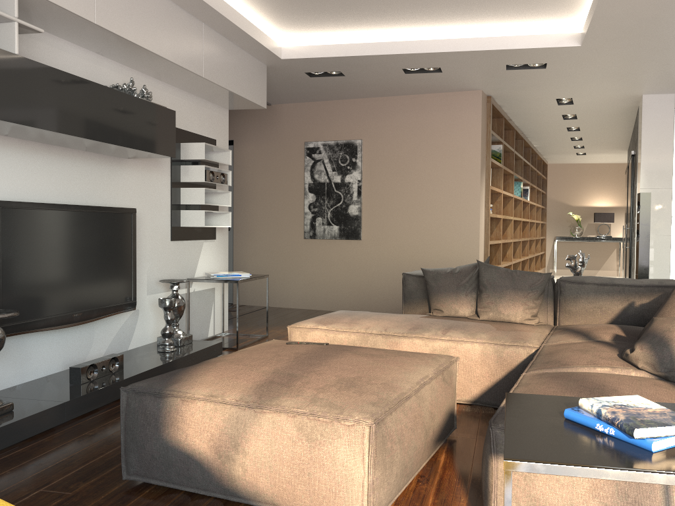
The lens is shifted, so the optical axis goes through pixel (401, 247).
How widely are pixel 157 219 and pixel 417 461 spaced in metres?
3.09

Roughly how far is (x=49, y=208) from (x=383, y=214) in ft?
12.8

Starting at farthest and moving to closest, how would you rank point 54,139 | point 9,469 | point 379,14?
1. point 379,14
2. point 54,139
3. point 9,469

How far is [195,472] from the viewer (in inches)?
81.2

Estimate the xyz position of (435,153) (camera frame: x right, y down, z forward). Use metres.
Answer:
(0.38, -1.04, 6.44)

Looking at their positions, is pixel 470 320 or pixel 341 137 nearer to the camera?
pixel 470 320

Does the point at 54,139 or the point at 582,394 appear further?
the point at 54,139

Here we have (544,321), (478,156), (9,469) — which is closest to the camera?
(9,469)

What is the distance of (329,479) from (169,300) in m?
2.60

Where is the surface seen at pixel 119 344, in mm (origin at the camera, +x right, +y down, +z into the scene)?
(-1948, 671, 4010)

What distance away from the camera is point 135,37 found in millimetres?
3521

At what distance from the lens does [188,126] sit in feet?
15.8

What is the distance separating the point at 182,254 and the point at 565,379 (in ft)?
11.6

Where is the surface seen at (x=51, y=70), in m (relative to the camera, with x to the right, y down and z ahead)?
(-1.74, -0.88, 2.88)

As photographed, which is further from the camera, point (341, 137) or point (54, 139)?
point (341, 137)

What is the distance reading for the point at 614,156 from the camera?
38.2ft

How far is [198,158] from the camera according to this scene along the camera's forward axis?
466 cm

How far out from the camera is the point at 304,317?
6374 millimetres

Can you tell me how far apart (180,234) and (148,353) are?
1.09 meters

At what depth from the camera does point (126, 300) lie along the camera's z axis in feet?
12.7

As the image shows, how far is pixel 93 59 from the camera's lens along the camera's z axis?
12.2 ft

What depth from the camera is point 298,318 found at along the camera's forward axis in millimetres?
6320

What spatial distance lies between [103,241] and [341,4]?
7.95 ft
